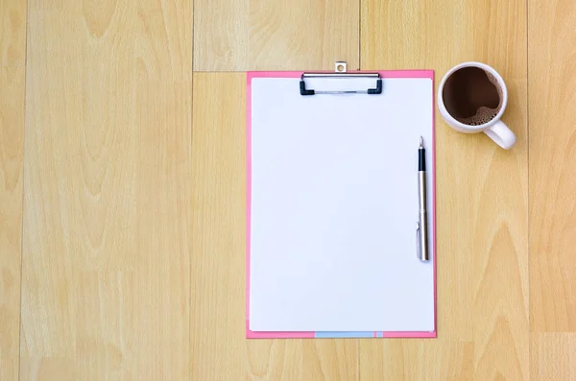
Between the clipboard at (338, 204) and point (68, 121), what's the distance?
about 330mm
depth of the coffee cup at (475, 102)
about 875mm
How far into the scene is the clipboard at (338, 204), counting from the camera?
about 888mm
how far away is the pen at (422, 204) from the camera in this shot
about 882mm
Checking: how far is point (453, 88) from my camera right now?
about 874mm
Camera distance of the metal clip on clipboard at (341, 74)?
about 892mm
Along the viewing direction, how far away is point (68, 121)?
about 901mm
